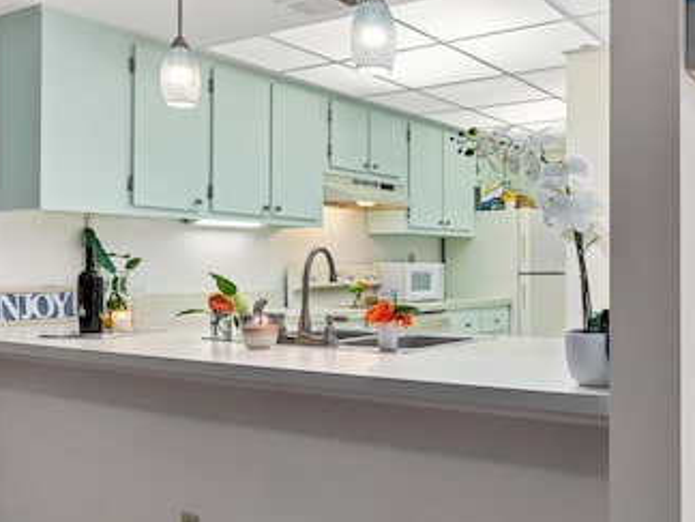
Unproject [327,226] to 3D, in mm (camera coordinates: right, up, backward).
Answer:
(-120, 233, -5284)

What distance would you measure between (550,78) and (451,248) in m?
2.32

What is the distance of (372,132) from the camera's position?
502cm

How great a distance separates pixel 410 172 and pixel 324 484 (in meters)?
3.56

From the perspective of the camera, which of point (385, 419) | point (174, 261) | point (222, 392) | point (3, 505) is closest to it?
point (385, 419)

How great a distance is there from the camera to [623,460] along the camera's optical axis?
1332mm

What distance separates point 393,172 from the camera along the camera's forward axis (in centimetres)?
521

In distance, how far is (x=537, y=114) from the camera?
16.5ft

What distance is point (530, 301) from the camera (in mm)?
5673

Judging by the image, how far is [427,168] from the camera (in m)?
5.56

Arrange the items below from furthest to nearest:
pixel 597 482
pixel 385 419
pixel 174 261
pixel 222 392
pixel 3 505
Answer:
pixel 174 261 → pixel 3 505 → pixel 222 392 → pixel 385 419 → pixel 597 482

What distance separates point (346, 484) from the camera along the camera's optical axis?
2.05m

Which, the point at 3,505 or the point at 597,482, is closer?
the point at 597,482

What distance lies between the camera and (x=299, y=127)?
176 inches

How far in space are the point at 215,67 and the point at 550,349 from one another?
2.48 metres

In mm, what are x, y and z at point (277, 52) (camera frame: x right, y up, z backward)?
(-330, 1038, -3926)

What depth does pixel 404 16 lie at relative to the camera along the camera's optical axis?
3.27 meters

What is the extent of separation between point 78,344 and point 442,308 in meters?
3.01

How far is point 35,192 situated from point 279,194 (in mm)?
1415

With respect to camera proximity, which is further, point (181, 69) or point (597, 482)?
point (181, 69)

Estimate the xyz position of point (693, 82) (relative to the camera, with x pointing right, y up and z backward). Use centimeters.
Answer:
(67, 35, -139)

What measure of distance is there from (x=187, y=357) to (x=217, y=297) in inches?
20.1

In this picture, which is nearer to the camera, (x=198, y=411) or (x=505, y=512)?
(x=505, y=512)
